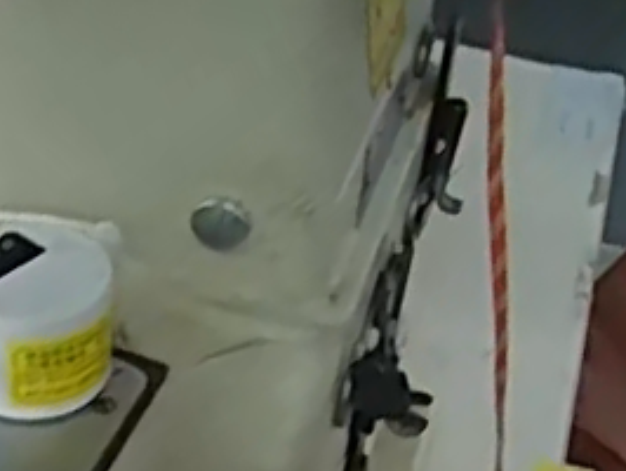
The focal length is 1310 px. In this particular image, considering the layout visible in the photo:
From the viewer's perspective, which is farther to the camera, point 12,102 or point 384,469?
point 384,469

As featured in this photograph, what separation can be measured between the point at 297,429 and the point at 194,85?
0.307 feet

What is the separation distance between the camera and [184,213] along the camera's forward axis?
327 mm

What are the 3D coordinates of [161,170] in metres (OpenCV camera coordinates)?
(-0.037, -0.016, 0.321)

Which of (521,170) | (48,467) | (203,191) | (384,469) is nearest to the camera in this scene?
(48,467)

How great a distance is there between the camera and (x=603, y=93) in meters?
0.715

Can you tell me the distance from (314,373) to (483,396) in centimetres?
22.9

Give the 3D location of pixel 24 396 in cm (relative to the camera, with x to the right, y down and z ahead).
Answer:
(-6.4, 3.6, 29.1)

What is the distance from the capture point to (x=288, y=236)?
1.068ft

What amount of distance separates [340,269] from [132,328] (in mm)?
55

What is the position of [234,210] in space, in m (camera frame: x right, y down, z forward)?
(-0.019, -0.006, 0.324)

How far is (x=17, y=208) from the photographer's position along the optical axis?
33.5 centimetres

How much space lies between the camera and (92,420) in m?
0.300

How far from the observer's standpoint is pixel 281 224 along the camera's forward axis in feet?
1.063

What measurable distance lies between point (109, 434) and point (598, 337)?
0.473 meters

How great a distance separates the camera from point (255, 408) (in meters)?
0.332

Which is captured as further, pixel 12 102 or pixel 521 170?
pixel 521 170

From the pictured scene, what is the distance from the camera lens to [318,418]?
346 millimetres

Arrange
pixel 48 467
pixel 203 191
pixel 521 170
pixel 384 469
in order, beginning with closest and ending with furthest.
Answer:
pixel 48 467 < pixel 203 191 < pixel 384 469 < pixel 521 170

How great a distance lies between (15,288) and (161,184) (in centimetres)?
5.0

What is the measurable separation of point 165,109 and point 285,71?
1.25 inches

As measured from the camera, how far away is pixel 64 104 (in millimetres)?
320
